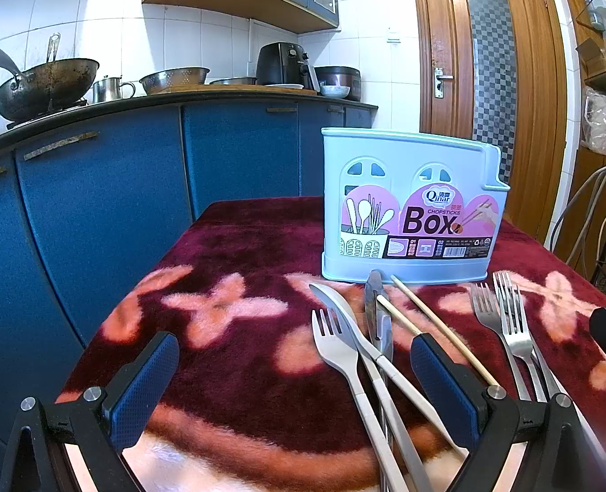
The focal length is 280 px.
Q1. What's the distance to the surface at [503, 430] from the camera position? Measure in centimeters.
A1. about 4.5 centimeters

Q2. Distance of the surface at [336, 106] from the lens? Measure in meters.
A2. about 1.095 meters

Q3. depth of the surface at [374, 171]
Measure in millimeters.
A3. about 217 millimeters

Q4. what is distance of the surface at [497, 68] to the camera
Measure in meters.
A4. about 0.951 meters

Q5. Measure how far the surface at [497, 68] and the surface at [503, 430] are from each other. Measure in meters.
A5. about 1.668 meters

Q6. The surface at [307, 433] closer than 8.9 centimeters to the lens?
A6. no

